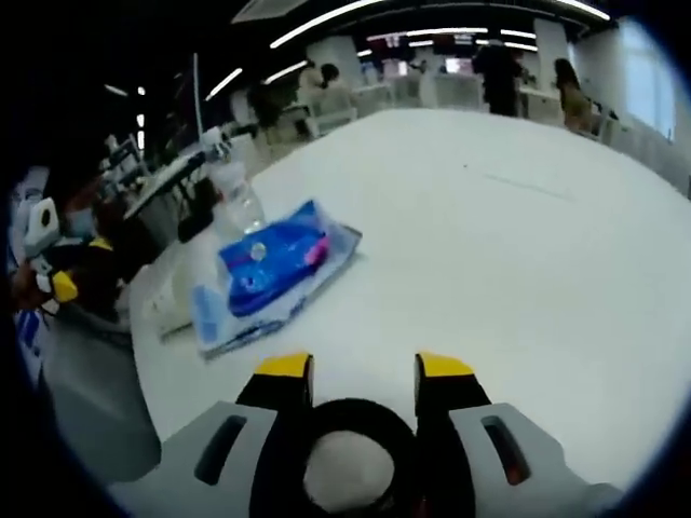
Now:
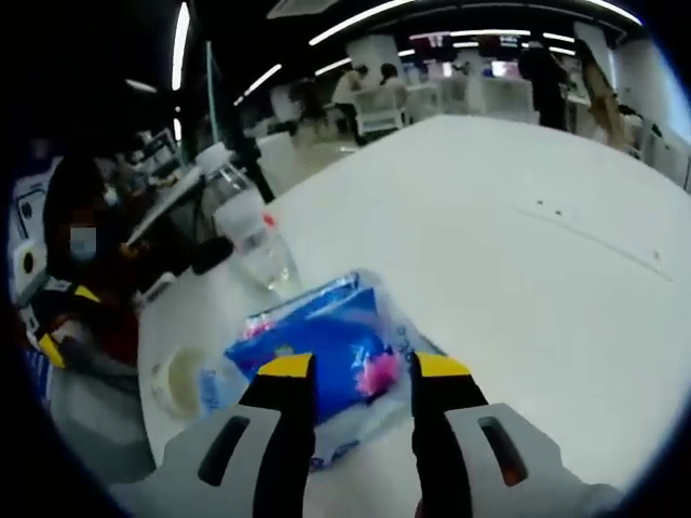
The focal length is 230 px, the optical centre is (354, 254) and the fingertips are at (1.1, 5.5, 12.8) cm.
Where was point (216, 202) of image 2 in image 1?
[211, 168]
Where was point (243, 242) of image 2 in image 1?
[229, 193]
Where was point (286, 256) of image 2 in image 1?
[258, 208]
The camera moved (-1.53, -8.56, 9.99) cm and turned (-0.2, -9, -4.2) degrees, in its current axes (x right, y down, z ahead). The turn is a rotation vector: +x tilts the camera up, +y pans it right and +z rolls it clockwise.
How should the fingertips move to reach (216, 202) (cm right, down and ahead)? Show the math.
Same point in image 1: (211, 168)
Lens distortion: too large to triangulate
Depth: about 18.9 cm
Right of the camera: about -13.3 cm
Down from the camera: about -5.0 cm
From the fingertips = (right, down, depth) - fingertips = (-13.3, -5.0, 18.9) - (1.1, 5.5, 12.8) = (-14.4, -10.5, 6.1) cm
Between the fingers? no
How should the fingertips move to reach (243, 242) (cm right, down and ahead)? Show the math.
Same point in image 1: (229, 193)
Lens distortion: too large to triangulate
Depth: about 21.1 cm
Right of the camera: about -11.1 cm
Down from the camera: about -1.2 cm
From the fingertips = (right, down, depth) - fingertips = (-11.1, -1.2, 21.1) - (1.1, 5.5, 12.8) = (-12.2, -6.7, 8.3) cm
Between the fingers? no
